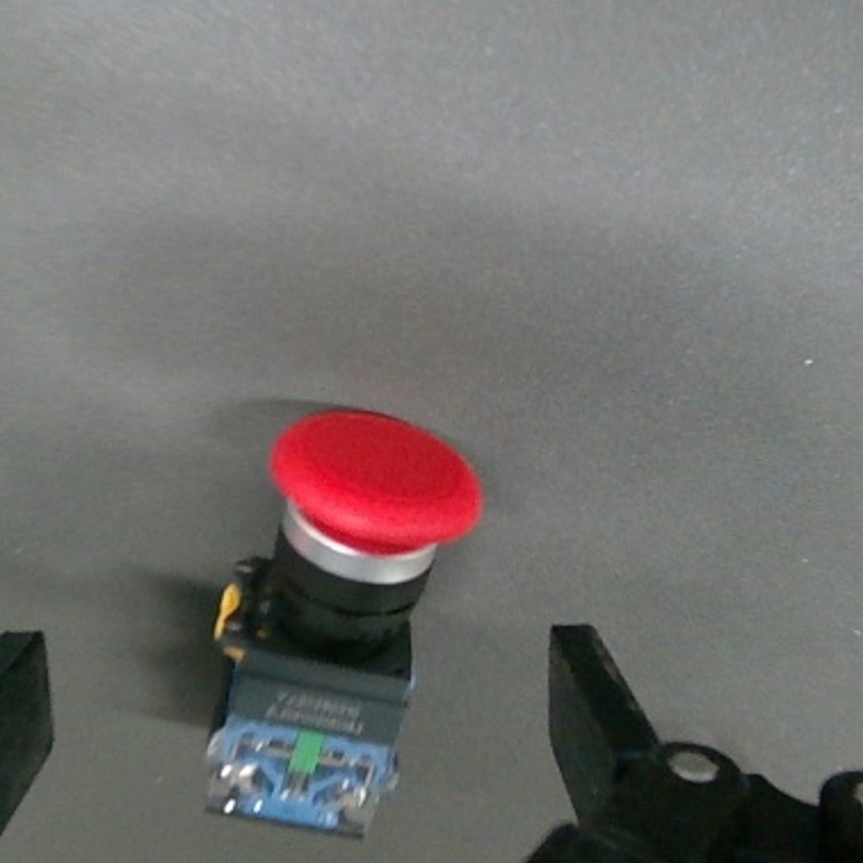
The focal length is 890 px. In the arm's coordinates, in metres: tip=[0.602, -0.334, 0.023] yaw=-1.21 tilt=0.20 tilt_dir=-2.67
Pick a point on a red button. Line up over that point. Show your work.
Red button: at (352, 597)
Going straight down, the gripper lands at: (303, 686)
Offset right in the image ~ 0.009 m
Offset up in the image ~ 0.019 m
Image right, in the arm's axes = (cos(yaw), sin(yaw)) = (cos(-1.21), sin(-1.21)) = (0.353, -0.936)
Image up, in the arm's axes = (-sin(yaw), cos(yaw)) = (0.936, 0.353)
Move = offset right * image right + offset up * image up = 0.009 * (0.353, -0.936) + 0.019 * (0.936, 0.353) = (0.021, -0.002) m
New position = tip + move = (0.602, -0.334) + (0.021, -0.002) = (0.623, -0.336) m
Length of the move = sqrt(0.021**2 + (-0.002)**2) = 0.021 m
Lined up before moving (within 0.02 m)? 0.021 >= 0.02, so no
